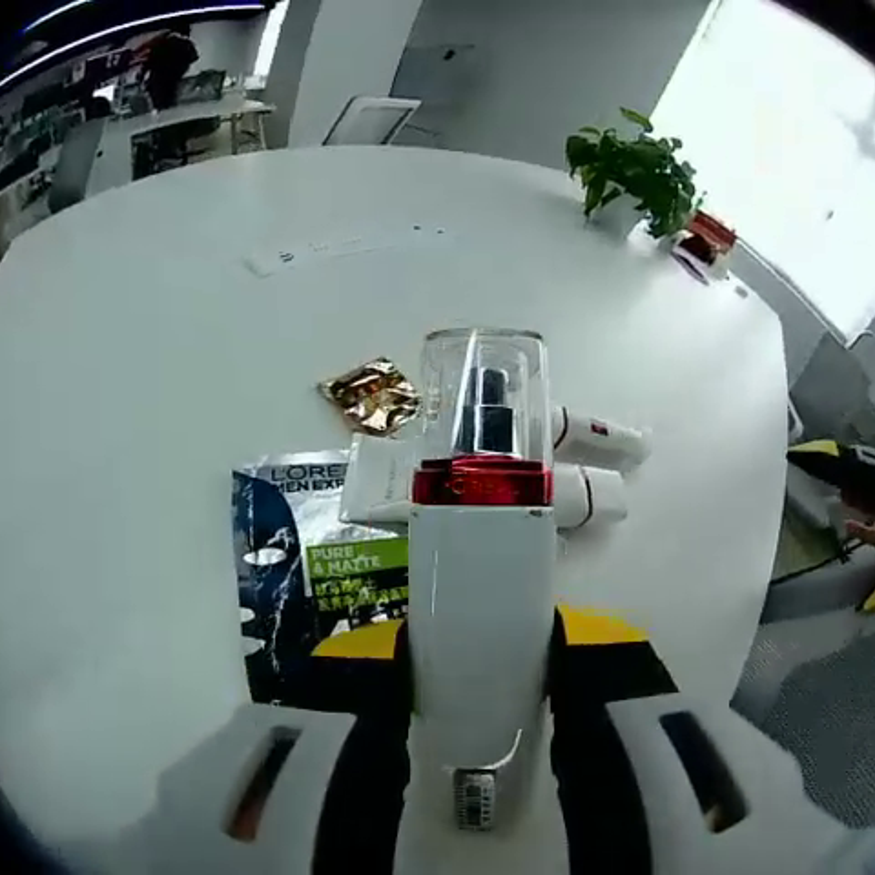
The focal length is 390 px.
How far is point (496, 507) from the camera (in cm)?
8.9
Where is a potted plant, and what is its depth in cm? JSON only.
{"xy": [631, 172], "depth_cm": 68.5}
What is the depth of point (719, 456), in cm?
38.5
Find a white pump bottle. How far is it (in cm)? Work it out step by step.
Pixel: (482, 483)
Edge pixels: (411, 578), (552, 581)
Size in pixels = √((552 - 411)² + (581 - 578)²) = 141 px
True size ≈ 3.4 cm
Depth = focal length · true size / size in pixels = 390 · 3.4 / 141 = 9.4 cm
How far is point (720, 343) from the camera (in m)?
0.633
